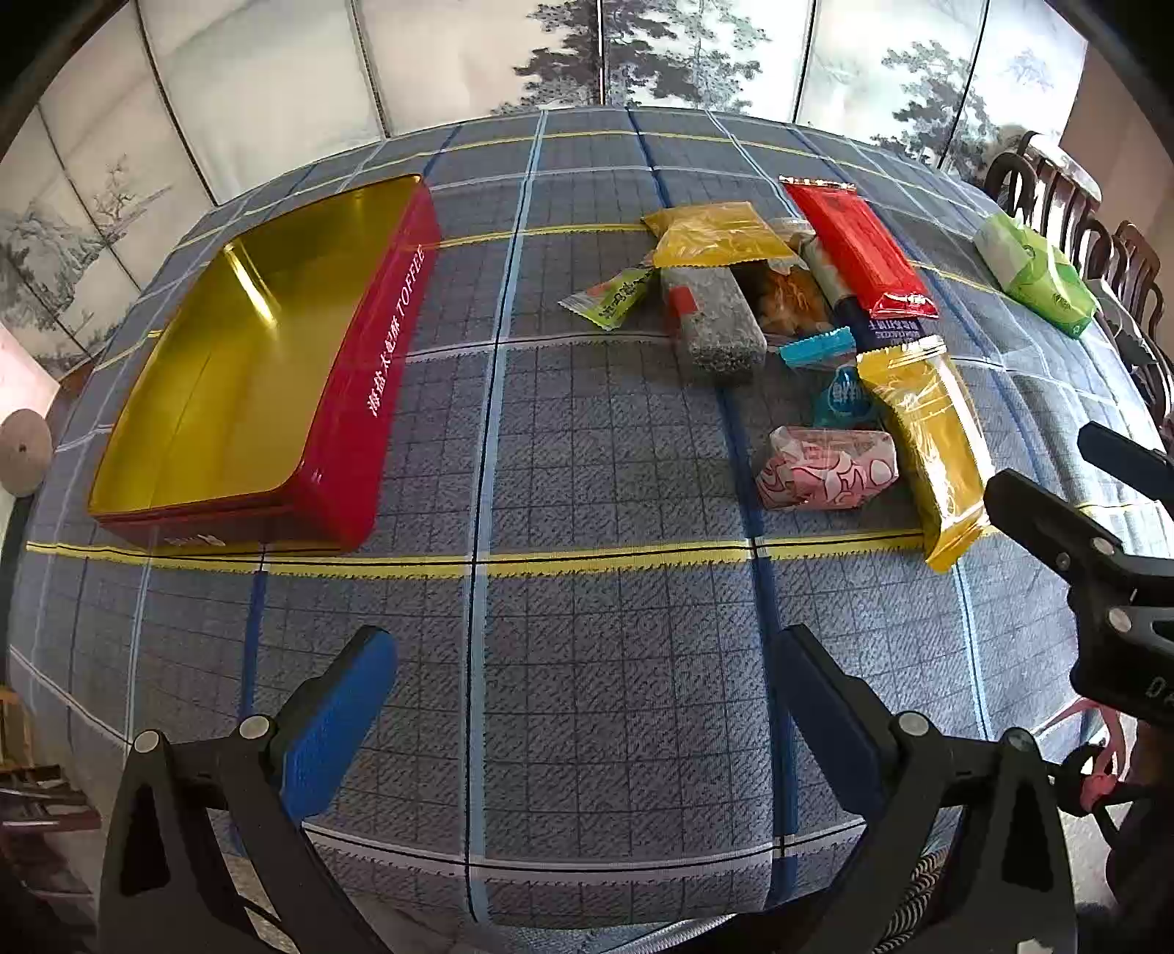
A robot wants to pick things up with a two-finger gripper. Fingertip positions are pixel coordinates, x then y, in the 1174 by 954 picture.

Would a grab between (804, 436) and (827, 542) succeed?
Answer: Yes

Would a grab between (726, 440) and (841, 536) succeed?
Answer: No

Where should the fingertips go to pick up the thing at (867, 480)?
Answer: [[734, 462], [885, 513]]

